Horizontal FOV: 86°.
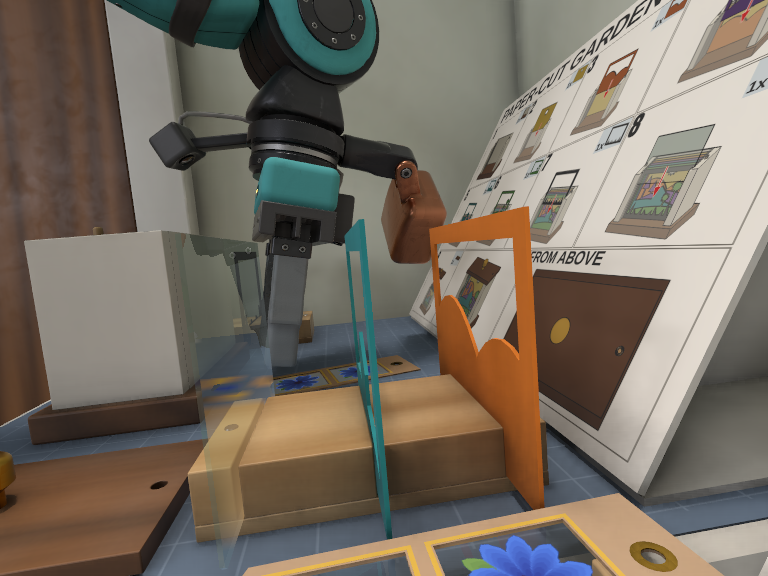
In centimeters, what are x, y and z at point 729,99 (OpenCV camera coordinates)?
(15.2, -8.3, 18.2)

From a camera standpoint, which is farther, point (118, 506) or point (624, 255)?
point (624, 255)

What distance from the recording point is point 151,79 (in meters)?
0.53

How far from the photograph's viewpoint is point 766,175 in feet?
0.49

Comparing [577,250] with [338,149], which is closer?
[577,250]

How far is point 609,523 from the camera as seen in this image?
0.12 m

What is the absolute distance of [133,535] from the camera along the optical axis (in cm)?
14.0

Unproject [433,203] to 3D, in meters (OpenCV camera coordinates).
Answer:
(0.041, -0.070, 0.342)

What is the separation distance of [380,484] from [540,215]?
0.792ft

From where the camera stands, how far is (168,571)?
13.3 cm

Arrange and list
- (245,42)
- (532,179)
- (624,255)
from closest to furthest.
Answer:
1. (624,255)
2. (245,42)
3. (532,179)

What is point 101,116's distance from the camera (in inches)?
21.05

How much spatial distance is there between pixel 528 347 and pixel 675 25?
9.76 inches

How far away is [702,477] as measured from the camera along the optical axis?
153mm

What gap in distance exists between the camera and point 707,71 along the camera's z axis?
0.666 ft

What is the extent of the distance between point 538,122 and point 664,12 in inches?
5.50

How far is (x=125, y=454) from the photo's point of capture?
0.662 ft

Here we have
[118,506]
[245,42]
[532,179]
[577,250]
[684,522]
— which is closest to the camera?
[684,522]

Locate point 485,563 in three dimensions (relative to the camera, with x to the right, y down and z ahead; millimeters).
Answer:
(27, 72, 109)

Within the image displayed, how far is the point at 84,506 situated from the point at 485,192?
0.43m

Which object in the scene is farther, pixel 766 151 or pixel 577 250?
pixel 577 250

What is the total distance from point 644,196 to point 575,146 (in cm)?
11.3

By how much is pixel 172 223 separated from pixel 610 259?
0.52 metres
